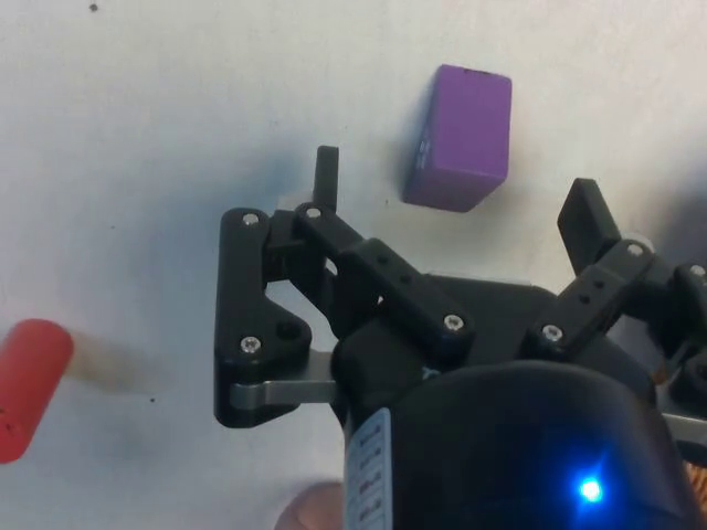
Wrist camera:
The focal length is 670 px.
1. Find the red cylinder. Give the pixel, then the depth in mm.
column 28, row 381, 274 mm
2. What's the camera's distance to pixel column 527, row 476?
102 mm
